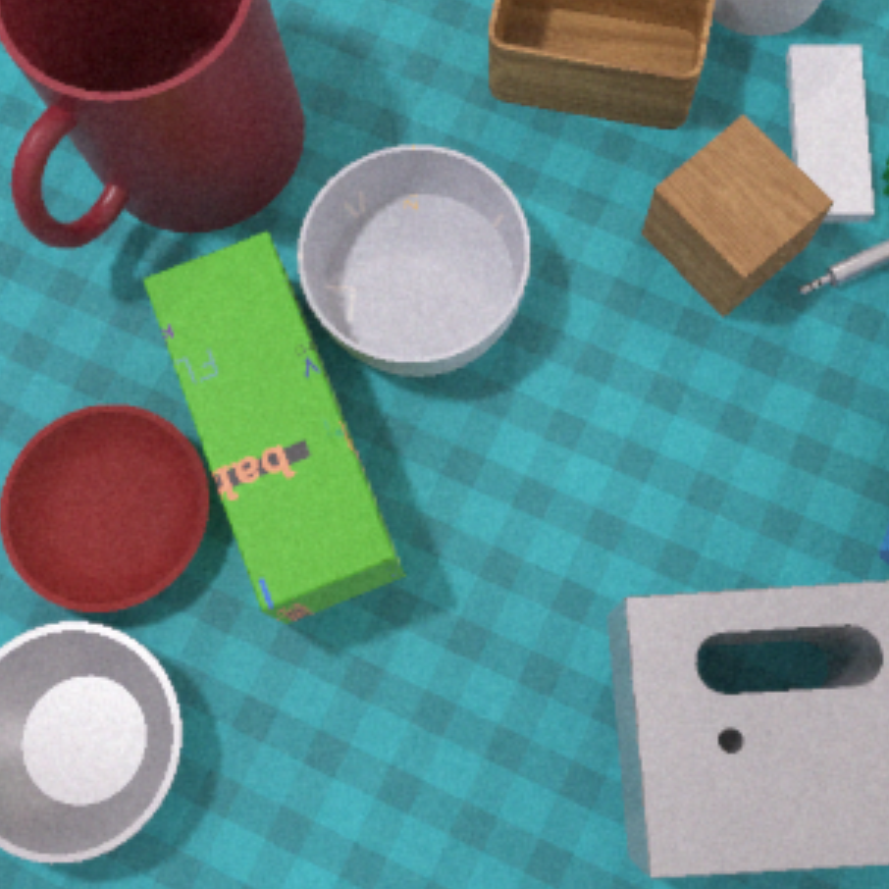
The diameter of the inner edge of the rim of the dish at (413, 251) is 3 inches.
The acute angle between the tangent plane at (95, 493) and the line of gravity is 90 deg.
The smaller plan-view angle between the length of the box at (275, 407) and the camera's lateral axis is 68 deg.
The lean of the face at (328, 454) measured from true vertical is 90 deg.
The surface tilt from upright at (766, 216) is 90 deg.
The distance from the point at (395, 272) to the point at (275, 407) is 3 inches.
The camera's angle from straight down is 14 deg.
